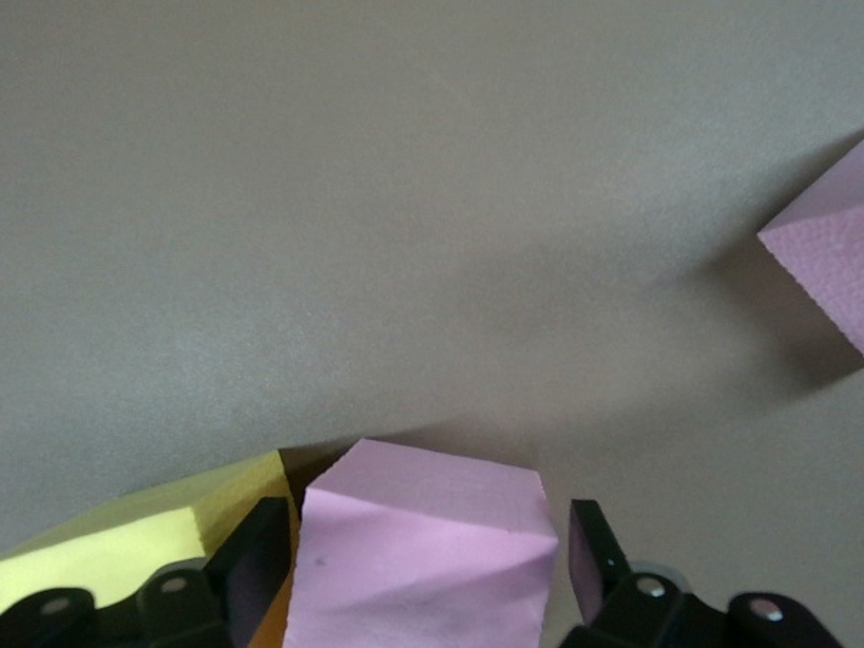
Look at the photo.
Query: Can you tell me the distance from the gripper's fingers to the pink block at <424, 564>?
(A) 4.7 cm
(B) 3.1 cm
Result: B
